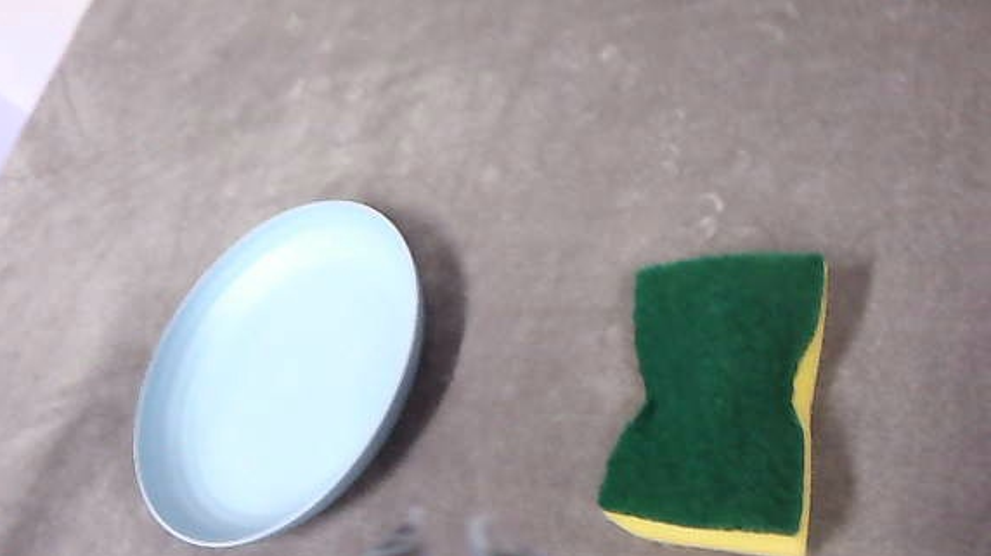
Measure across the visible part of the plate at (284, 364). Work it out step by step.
Actual size ≈ 19.4 cm
Opposite edges: (170, 529), (389, 222)
Size in the image = √((389 − 170)² + (529 − 222)²) = 377 px
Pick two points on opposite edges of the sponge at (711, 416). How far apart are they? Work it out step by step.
Actual size ≈ 10.2 cm
Opposite edges: (701, 546), (724, 257)
Size in the image = √((724 − 701)² + (546 − 257)²) = 290 px
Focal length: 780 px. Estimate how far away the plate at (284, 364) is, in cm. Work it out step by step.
Distance = focal length × actual size / size in the image = 780 × 19.4 / 377 = 40.1 cm
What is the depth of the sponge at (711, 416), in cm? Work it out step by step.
Distance = focal length × actual size / size in the image = 780 × 10.2 / 290 = 27.4 cm
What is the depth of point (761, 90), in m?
0.343
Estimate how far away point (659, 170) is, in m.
0.356
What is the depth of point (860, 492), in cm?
26.0
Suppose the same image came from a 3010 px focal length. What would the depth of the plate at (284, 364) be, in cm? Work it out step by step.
Distance = focal length × actual size / size in the image = 3010 × 19.4 / 377 = 154.9 cm
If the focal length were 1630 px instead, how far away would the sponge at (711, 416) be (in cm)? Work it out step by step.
Distance = focal length × actual size / size in the image = 1630 × 10.2 / 290 = 57.3 cm
